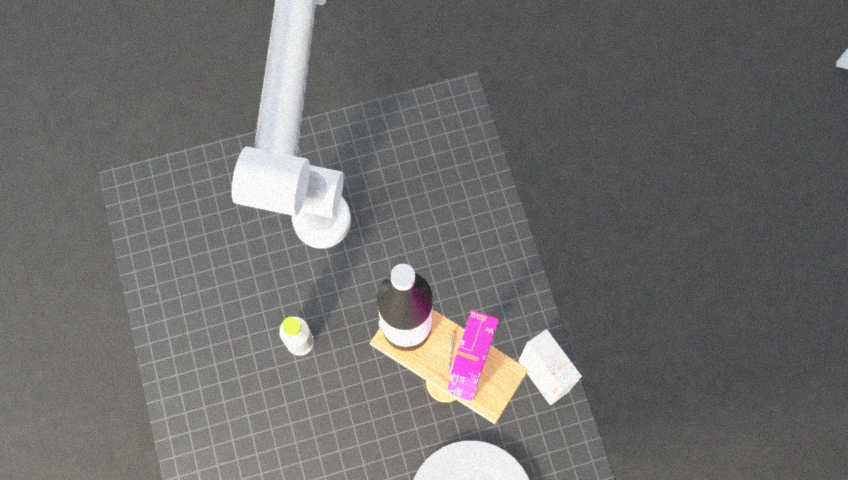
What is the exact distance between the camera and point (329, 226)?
6.033 ft

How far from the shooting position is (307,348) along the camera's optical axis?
5.881ft

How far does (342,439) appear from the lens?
1.772 m

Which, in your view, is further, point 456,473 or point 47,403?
point 47,403

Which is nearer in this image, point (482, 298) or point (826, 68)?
point (482, 298)

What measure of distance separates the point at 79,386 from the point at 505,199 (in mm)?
1279

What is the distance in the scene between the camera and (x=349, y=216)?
1.860 m

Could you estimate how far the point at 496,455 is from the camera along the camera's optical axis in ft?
5.743

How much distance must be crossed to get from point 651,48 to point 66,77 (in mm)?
1609

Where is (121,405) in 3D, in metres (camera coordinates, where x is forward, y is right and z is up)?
(2.539, -0.749, -0.410)

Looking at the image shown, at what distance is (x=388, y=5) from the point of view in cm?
287.1

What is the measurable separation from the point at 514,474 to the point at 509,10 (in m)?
1.533

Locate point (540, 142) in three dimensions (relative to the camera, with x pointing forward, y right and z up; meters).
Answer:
(2.747, 0.312, 0.261)

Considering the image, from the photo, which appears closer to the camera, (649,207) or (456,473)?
(456,473)

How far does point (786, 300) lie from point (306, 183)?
1626 millimetres

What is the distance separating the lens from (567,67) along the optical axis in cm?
281.3

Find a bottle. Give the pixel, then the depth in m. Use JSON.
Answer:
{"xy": [296, 335], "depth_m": 1.713}

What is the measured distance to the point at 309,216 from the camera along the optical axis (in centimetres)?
177.6
